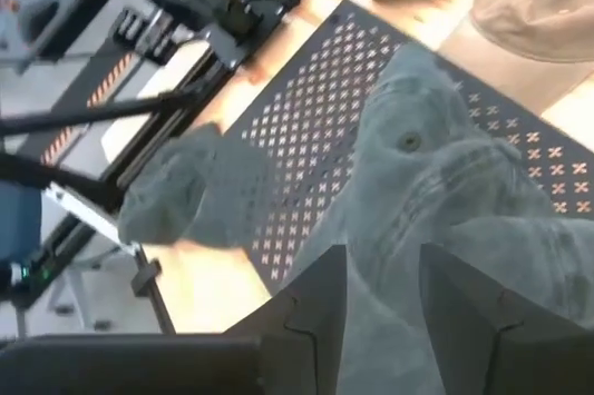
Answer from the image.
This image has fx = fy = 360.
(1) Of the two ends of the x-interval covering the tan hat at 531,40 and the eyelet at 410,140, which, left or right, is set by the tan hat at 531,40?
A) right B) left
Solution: A
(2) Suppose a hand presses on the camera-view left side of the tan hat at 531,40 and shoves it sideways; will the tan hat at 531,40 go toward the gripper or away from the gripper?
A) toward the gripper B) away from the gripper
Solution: B
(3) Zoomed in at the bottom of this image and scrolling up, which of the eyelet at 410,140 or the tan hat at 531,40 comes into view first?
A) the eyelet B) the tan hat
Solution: A
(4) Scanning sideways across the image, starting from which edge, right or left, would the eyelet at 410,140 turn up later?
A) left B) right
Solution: A
